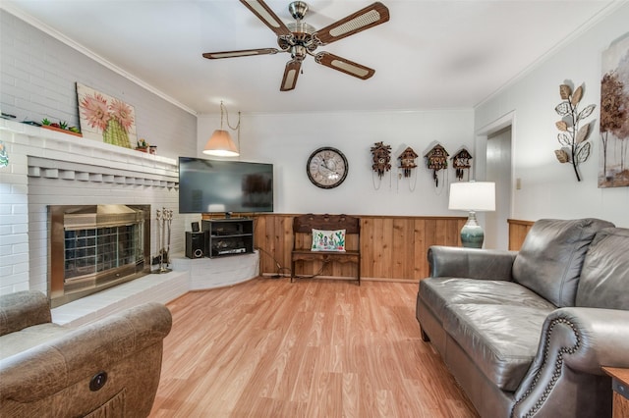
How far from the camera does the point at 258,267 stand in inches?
156

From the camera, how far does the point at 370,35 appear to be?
207 centimetres

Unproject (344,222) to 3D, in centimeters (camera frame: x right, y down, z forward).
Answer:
(42, 18, 377)

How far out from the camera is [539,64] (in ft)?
7.89

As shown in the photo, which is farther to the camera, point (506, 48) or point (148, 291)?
point (148, 291)

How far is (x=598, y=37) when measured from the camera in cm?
184

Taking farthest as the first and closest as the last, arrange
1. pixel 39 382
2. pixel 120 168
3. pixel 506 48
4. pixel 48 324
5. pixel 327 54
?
pixel 120 168 > pixel 506 48 > pixel 327 54 > pixel 48 324 > pixel 39 382

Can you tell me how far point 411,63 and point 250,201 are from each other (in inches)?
97.1

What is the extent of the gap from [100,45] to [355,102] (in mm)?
2638

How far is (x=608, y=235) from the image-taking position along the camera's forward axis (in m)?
1.46

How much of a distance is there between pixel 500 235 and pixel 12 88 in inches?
188

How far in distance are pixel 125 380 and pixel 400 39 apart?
265cm

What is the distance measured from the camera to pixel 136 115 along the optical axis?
2.95m

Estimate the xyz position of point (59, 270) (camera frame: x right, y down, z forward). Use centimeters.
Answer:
(-202, 49, 214)

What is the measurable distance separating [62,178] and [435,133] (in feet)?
13.4

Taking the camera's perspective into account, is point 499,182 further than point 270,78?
Yes

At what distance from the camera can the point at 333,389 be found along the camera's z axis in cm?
157

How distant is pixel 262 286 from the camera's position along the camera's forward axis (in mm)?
3520

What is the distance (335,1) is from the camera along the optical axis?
171cm

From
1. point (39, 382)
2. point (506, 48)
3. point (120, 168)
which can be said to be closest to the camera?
point (39, 382)

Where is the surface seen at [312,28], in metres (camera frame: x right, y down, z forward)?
(-0.02, -1.11, 1.67)

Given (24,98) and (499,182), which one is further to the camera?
(499,182)

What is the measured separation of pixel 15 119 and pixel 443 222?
4.32 metres
